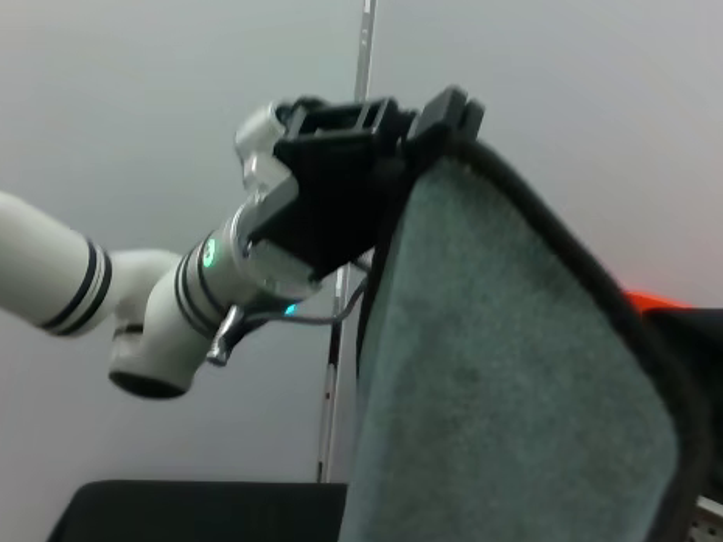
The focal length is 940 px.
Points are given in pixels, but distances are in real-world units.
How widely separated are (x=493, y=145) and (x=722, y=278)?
0.230 meters

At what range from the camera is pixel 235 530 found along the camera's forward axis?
2.321 feet

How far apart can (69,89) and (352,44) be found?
0.719ft

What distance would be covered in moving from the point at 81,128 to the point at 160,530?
30.8 cm

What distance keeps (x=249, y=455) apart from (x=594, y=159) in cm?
37.8

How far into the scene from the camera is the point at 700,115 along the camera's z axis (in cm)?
76.4

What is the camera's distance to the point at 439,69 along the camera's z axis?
73.7cm

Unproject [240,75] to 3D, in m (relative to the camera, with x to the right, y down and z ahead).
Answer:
(-0.094, -0.152, 0.724)

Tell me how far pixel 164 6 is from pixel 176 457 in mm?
372

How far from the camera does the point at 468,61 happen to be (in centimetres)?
73.7

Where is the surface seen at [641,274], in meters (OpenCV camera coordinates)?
(0.236, 0.002, 0.799)

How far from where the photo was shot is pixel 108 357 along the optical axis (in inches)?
30.62

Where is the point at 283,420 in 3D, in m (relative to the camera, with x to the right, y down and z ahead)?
(-0.066, 0.126, 0.800)

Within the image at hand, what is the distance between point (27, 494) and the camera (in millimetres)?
806

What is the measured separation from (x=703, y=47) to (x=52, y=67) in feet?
1.664

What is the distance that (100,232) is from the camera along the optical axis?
2.448ft

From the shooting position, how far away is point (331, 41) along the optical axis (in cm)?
72.4

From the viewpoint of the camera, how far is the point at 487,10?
28.64 inches
